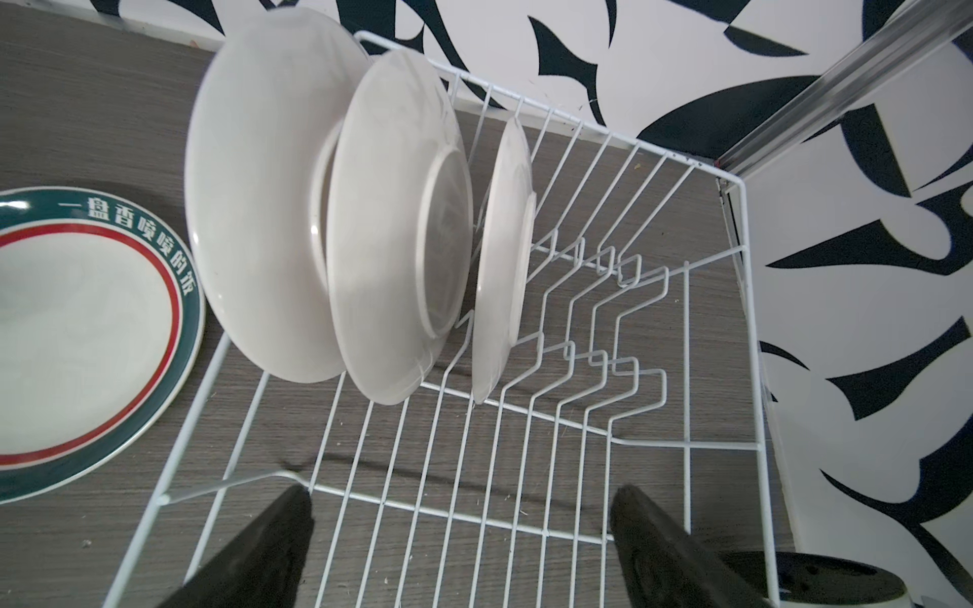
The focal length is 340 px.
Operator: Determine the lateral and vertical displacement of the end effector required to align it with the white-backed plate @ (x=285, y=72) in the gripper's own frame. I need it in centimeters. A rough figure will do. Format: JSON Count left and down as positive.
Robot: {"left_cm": 9, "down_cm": -11}
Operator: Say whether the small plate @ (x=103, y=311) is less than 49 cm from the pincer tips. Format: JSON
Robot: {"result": true}
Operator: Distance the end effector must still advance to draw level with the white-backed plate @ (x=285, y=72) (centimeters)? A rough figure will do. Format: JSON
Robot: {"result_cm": 11}
